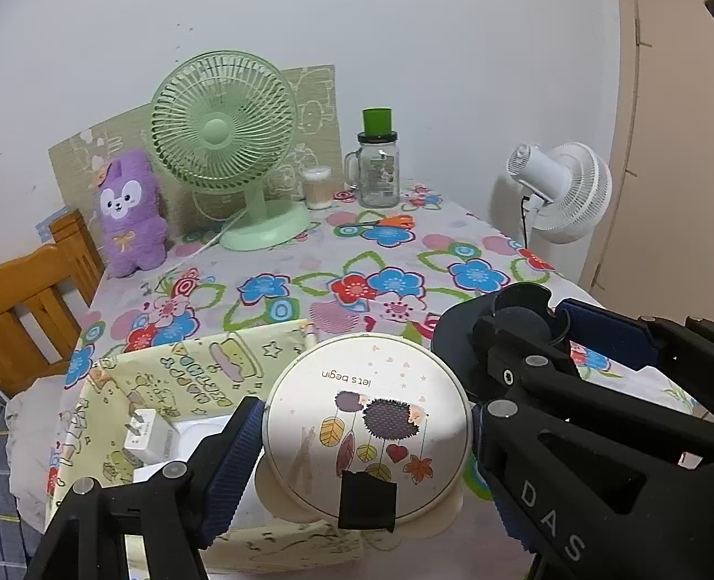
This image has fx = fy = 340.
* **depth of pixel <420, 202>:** 64 centimeters
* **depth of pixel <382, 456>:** 10 centimeters
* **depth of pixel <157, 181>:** 56 centimeters
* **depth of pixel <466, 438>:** 10 centimeters
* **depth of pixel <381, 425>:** 11 centimeters
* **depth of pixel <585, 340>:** 12 centimeters
